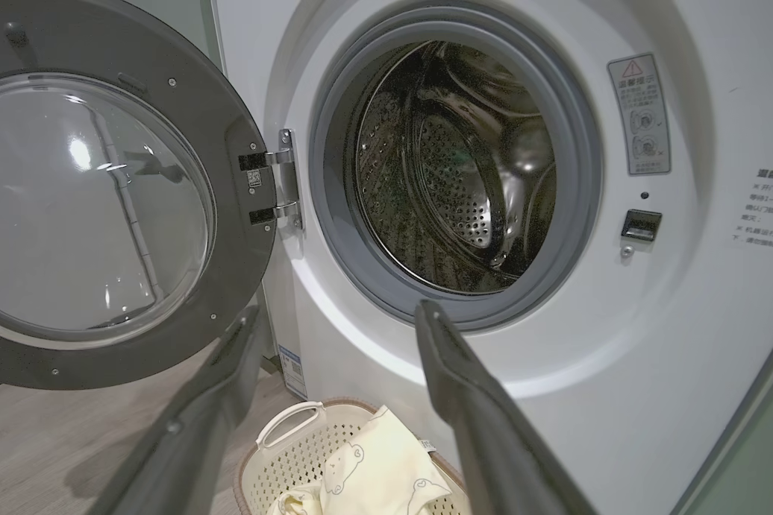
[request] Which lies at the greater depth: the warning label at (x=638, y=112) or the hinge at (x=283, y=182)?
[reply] the hinge
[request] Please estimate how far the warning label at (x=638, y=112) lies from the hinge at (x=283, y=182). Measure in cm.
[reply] 39.7 centimeters
